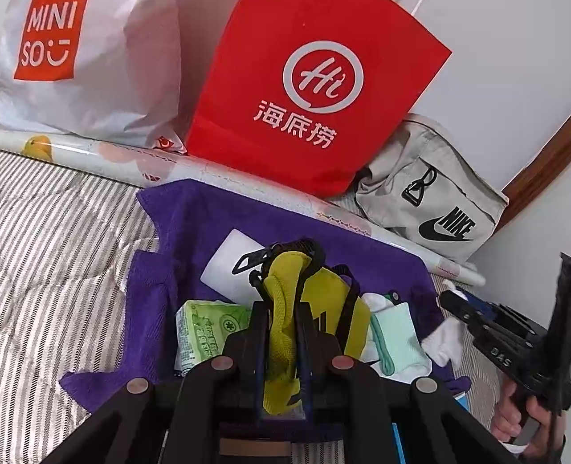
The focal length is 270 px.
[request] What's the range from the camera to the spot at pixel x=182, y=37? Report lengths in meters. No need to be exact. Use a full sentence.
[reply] The z-distance from the camera to the spot at pixel x=182, y=37 is 0.23 m.
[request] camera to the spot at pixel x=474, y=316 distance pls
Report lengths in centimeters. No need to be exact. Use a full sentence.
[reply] The spot at pixel x=474, y=316 sits 20 cm from the camera.
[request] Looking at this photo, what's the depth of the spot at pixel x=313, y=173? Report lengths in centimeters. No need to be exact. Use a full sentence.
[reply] The spot at pixel x=313, y=173 lies at roughly 35 cm from the camera.
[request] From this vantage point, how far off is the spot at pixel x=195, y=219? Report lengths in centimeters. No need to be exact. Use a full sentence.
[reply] In camera coordinates, the spot at pixel x=195, y=219 has a depth of 23 cm.
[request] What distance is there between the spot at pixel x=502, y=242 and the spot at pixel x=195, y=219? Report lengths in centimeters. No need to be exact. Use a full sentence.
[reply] A string stretched from the spot at pixel x=502, y=242 to the spot at pixel x=195, y=219 would measure 74 cm.
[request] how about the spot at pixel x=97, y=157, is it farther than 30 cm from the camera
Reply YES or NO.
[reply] NO
